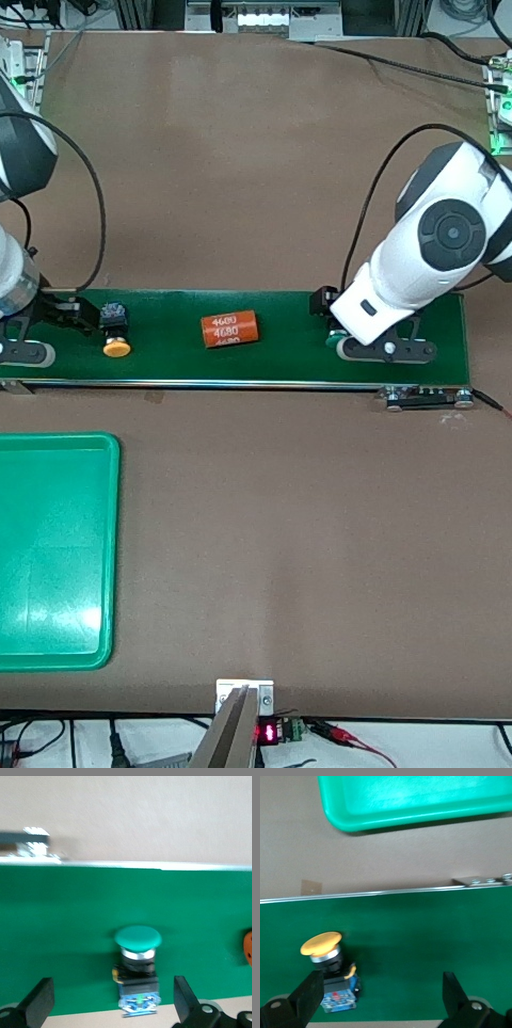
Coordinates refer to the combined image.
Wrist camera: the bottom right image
### How far must the jaws travel forward to reach the level of the yellow-capped button located at (329,965)? Tell me briefly.
Estimated 28 mm.

### lateral offset of the yellow-capped button located at (329,965) from the gripper fingers? Tell me briefly.
Maybe 55 mm left.

